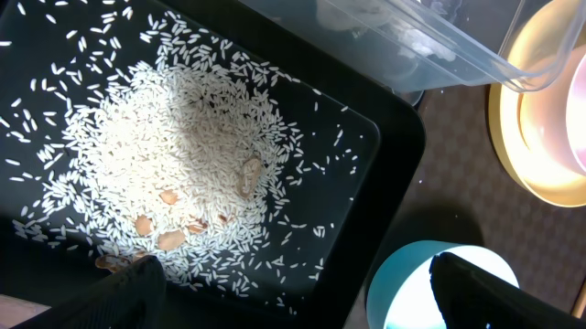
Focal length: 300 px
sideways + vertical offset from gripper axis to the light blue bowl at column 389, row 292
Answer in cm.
7.0 centimetres right, 10.8 centimetres down
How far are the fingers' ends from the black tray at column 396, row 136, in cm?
About 15.6 centimetres
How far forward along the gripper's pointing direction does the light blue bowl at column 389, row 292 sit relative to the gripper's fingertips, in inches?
About 3.3 inches
